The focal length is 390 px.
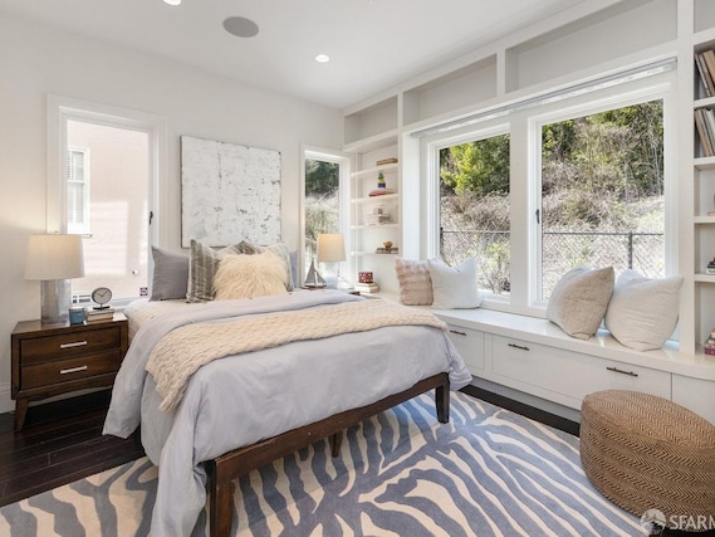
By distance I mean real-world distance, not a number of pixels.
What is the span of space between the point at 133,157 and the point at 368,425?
2.88m

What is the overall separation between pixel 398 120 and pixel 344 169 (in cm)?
101

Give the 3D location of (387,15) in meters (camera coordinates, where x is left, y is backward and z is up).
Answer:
(-0.21, -2.74, 1.77)

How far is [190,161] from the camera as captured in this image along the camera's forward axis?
3.40m

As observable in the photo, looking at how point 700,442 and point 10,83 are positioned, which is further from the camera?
point 10,83

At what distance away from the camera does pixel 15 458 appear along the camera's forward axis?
2.04 m

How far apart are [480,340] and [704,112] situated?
1.92 m

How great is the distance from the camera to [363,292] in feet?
14.2

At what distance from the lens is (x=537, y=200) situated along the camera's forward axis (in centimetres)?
326

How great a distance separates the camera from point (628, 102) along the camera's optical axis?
2758 mm

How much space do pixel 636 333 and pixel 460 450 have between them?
126 centimetres

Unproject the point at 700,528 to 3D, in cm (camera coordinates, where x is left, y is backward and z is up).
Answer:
(-140, -164, -106)

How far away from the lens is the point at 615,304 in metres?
2.53

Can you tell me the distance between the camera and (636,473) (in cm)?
173

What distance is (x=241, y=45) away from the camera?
10.1 feet

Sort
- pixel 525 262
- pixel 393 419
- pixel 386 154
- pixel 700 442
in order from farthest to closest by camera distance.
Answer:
1. pixel 386 154
2. pixel 525 262
3. pixel 393 419
4. pixel 700 442

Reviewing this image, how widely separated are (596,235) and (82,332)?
3.71m

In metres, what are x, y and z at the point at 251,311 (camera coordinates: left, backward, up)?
(0.64, -2.32, -0.26)

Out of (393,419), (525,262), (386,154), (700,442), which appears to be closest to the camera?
(700,442)

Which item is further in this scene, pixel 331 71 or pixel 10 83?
pixel 331 71

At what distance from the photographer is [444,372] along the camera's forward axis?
98.4 inches

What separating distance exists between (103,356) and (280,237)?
76.8 inches

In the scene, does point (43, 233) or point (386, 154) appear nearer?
point (43, 233)
